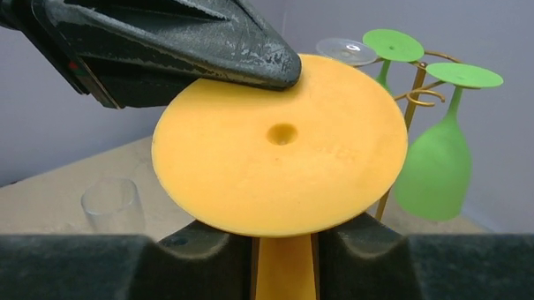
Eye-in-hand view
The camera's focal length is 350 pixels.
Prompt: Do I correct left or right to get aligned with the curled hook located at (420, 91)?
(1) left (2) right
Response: (2) right

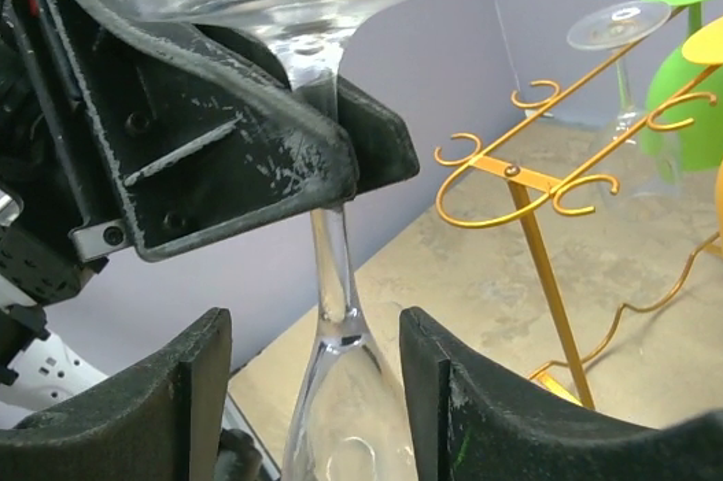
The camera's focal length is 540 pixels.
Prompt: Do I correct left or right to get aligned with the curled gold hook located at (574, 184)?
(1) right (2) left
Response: (1) right

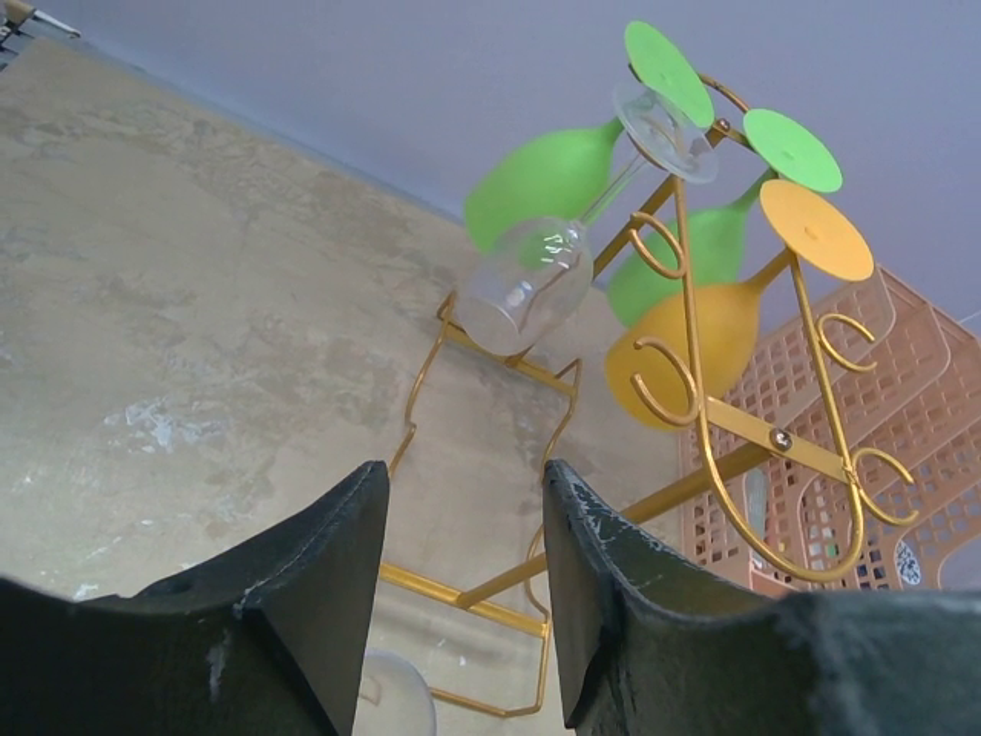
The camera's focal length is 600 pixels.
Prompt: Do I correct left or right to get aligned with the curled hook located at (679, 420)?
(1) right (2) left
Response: (1) right

